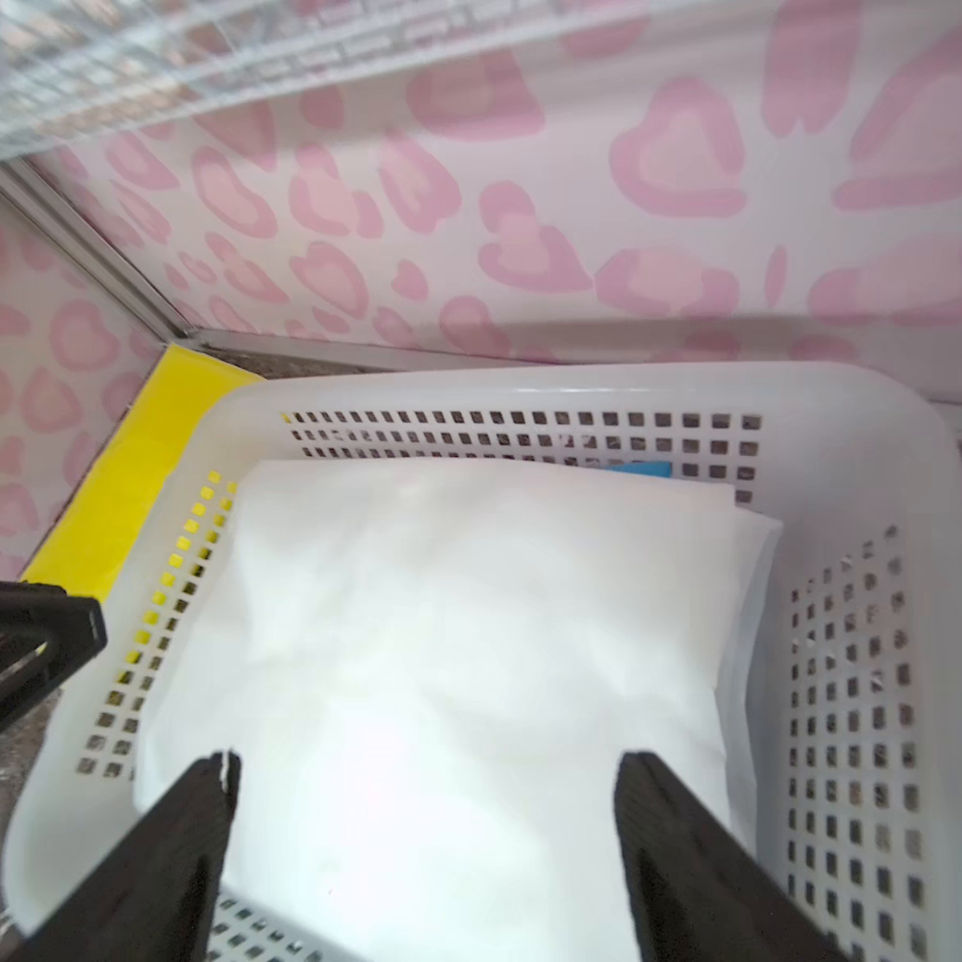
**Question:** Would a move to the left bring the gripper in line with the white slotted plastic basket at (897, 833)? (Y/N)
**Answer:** N

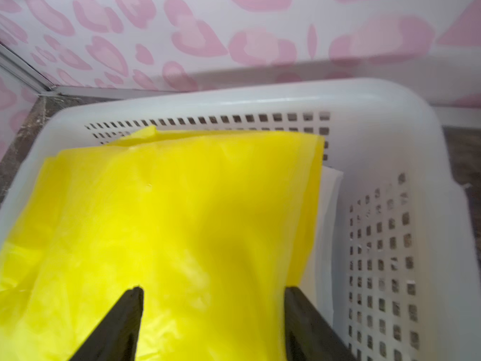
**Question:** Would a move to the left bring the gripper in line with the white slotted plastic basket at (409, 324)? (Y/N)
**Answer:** N

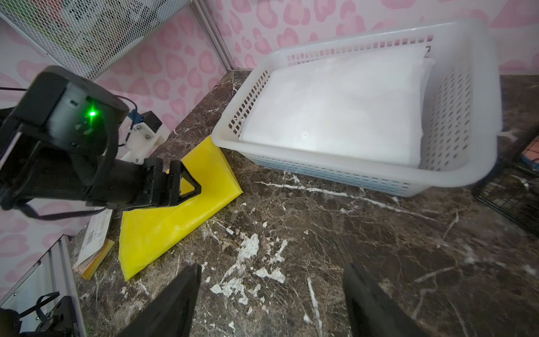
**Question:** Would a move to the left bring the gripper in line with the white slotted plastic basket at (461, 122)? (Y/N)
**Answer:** N

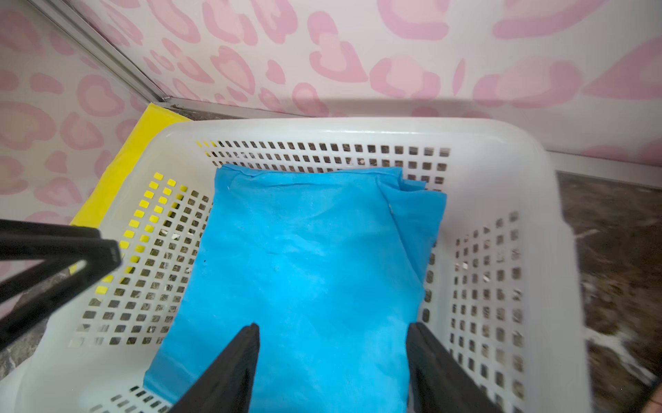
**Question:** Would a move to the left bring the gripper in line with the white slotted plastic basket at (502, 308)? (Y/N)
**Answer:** N

